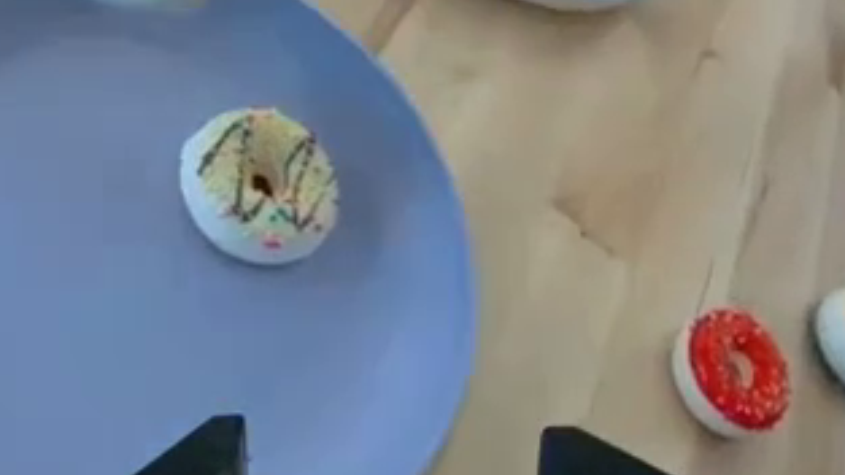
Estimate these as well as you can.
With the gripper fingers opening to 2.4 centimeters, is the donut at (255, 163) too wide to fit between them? Yes
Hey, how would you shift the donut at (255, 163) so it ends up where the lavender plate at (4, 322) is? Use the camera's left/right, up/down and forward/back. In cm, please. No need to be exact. Left 6 centimeters / down 5 centimeters / back 3 centimeters
